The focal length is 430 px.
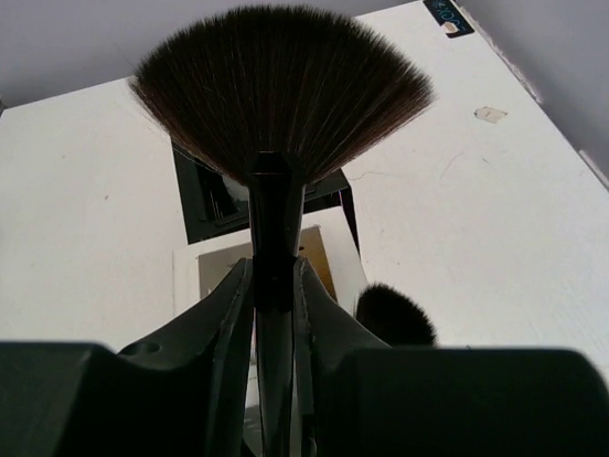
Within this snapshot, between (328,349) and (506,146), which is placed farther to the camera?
(506,146)

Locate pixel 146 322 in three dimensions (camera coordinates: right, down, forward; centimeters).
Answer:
(-14.3, 8.5, 38.6)

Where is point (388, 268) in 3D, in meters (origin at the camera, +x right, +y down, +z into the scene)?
(0.073, 0.035, 0.377)

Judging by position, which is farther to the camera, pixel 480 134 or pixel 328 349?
pixel 480 134

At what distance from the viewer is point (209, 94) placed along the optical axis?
0.368ft

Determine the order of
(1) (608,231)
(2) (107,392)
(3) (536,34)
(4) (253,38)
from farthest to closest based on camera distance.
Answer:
(3) (536,34) → (1) (608,231) → (4) (253,38) → (2) (107,392)

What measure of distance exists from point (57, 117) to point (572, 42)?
64.9 cm

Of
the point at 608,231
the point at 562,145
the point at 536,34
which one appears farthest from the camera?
the point at 536,34

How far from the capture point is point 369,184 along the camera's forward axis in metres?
0.436

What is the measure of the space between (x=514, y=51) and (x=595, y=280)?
30.9 centimetres

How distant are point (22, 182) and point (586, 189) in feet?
2.077

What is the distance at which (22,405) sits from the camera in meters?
0.031

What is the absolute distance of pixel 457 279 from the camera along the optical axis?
1.180ft

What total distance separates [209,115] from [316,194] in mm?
160

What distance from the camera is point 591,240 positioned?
1.179 ft

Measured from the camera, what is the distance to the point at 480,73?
0.508 m

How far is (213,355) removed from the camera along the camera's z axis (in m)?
0.072

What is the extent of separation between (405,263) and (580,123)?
237 mm

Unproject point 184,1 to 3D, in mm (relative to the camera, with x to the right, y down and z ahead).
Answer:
(-175, -332, 619)

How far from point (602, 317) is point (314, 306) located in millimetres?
314

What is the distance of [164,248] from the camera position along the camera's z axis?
17.06 inches

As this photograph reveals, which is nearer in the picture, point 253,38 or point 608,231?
point 253,38

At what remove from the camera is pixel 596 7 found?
37.4 cm
